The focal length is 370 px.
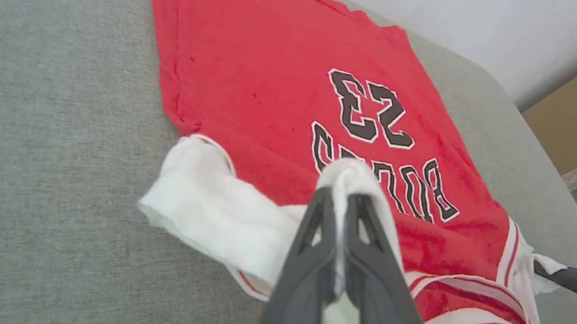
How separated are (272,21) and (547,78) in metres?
1.10

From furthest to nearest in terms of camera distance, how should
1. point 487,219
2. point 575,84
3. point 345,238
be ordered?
point 575,84
point 487,219
point 345,238

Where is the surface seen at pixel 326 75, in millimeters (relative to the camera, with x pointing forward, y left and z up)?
(324, -33, 78)

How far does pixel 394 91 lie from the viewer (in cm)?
37.1

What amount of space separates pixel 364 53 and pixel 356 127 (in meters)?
0.12

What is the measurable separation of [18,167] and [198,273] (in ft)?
0.31

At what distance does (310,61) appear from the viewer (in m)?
0.33

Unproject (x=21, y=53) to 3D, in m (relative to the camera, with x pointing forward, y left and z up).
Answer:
(0.209, 0.138, 0.057)

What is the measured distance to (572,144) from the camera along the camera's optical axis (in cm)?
99.2

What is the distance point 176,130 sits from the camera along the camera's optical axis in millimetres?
227

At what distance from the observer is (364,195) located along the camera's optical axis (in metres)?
0.09

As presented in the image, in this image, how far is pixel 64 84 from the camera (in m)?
0.21

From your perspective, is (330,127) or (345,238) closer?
(345,238)

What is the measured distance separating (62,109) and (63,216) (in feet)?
0.19

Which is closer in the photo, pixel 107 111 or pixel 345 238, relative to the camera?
pixel 345 238

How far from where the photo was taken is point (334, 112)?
0.979 ft

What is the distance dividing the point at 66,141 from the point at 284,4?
24.3cm

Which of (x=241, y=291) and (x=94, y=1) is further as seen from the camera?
(x=94, y=1)

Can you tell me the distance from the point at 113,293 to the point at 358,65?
0.28 meters

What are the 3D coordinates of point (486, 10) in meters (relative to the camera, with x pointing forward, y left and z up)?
(0.746, -0.441, 0.342)

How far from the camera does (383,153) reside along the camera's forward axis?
1.012 feet

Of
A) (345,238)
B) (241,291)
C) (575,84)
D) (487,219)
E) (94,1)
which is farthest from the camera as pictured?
(575,84)

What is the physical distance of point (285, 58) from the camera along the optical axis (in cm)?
30.9
